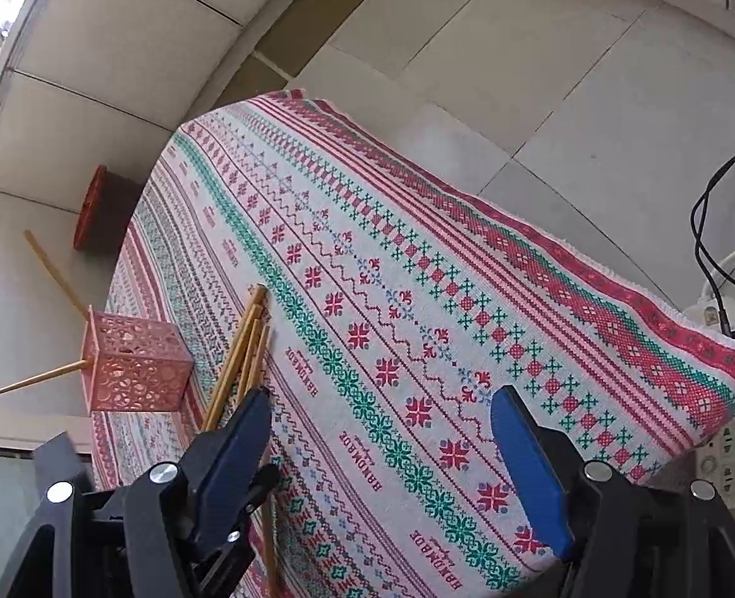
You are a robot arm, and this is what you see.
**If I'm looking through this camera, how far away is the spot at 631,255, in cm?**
34.5

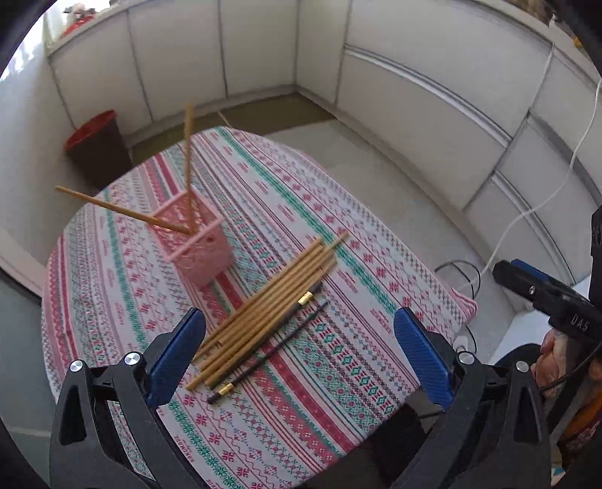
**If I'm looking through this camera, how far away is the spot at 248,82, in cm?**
96.8

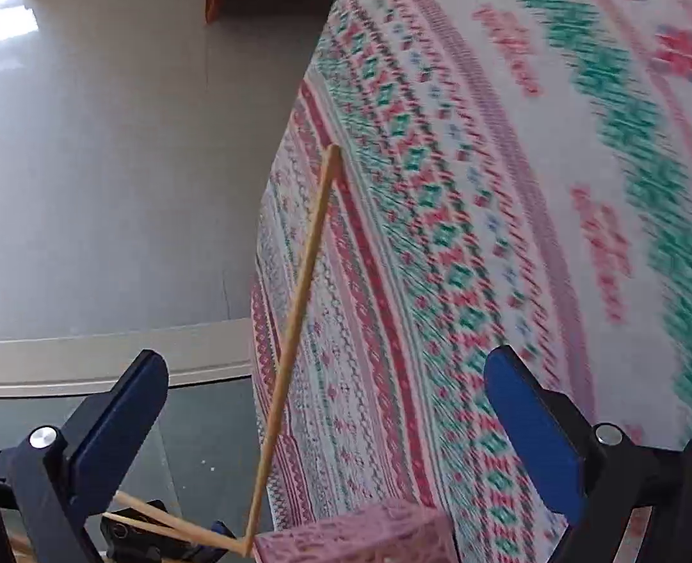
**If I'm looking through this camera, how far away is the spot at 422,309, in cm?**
16.6

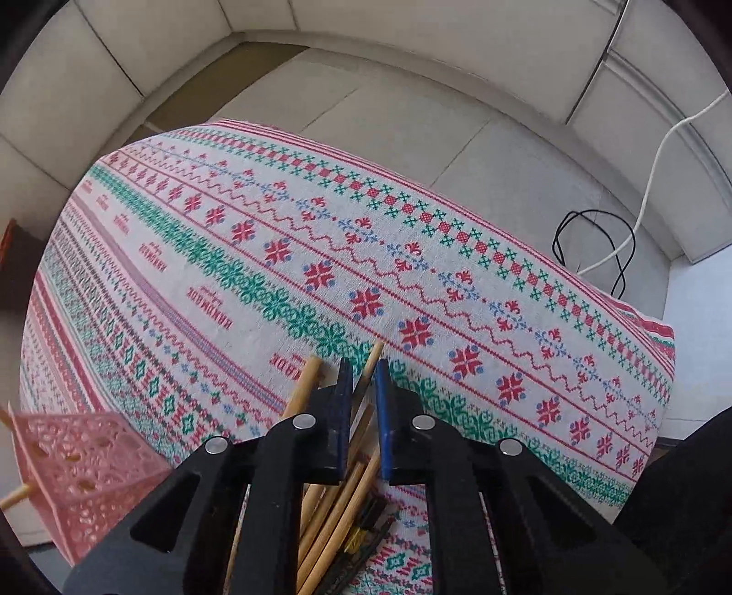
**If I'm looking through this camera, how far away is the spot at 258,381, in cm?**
13.4

